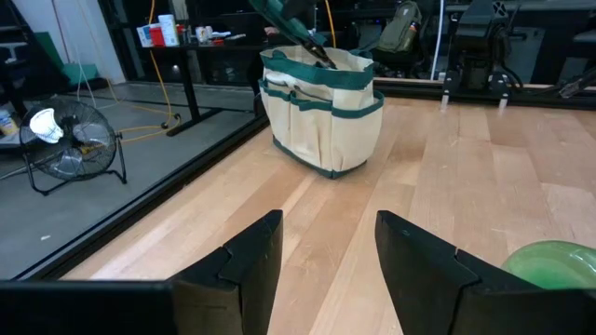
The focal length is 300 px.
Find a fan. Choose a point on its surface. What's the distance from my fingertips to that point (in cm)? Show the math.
Where the fingertips would meet: pixel (328, 223), depth ≈ 11.0 cm
Fan: pixel (71, 144), depth ≈ 185.7 cm
Forward = object depth − fingertip depth = 185.7 − 11.0 = 174.7 cm
Right of the fingertips ≈ -143.9 cm
Down from the fingertips ≈ -18.0 cm
Total distance = √(forward² + right² + down²) = √(174.7² + (-143.9)² + (-18.0)²) = 227.0 cm
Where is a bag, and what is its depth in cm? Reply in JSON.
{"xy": [323, 105], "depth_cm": 34.8}
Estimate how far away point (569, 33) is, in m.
0.892
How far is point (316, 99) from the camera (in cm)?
35.6
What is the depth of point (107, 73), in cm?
370.9
